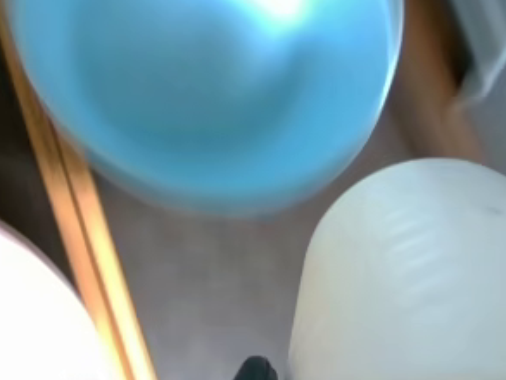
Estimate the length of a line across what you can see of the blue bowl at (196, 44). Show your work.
Actual span ≈ 12.0 cm
Edges: (18, 44), (398, 44)
Apparent span = 398 - 18 = 380 px
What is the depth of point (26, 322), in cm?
19.2
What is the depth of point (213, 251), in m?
0.218
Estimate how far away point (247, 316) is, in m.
0.222
